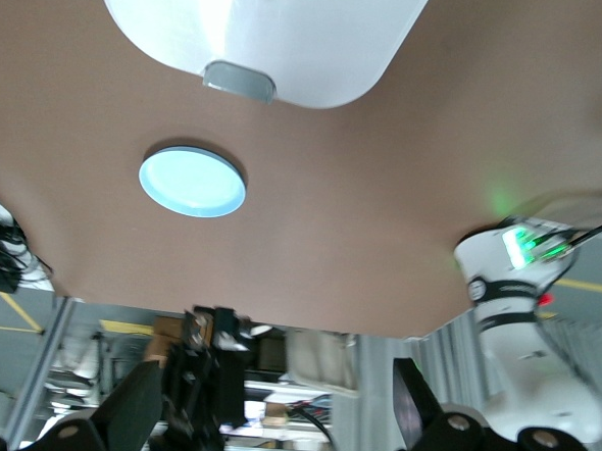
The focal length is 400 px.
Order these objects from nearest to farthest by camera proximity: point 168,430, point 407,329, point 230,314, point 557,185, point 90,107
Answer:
point 168,430
point 230,314
point 90,107
point 557,185
point 407,329

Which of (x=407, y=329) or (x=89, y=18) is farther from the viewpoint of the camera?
(x=407, y=329)

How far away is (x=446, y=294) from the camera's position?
1.111m

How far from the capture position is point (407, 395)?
0.126 meters

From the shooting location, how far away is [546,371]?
0.624 m

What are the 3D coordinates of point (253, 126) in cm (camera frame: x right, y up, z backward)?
(-7.4, 15.5, -61.4)

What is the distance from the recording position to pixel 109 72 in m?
0.541

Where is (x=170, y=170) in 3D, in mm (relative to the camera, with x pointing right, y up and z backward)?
(-232, 97, -703)

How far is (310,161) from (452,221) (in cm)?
34.1

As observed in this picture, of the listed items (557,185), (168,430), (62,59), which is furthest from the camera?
(557,185)

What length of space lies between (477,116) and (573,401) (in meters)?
0.440

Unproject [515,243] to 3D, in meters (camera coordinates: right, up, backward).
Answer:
(0.431, -0.036, -0.786)

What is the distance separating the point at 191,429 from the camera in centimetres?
36.5

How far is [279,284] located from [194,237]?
298 mm

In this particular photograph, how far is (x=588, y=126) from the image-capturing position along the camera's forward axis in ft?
1.919

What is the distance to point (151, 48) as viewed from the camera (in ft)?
1.109

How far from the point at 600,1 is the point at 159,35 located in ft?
1.560

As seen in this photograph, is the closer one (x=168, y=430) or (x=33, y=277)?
(x=168, y=430)

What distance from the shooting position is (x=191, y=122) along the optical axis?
2.011 ft

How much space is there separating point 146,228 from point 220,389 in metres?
0.568

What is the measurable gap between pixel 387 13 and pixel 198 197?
543mm

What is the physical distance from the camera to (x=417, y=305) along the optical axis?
1.182m

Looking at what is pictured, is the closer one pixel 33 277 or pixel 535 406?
pixel 535 406
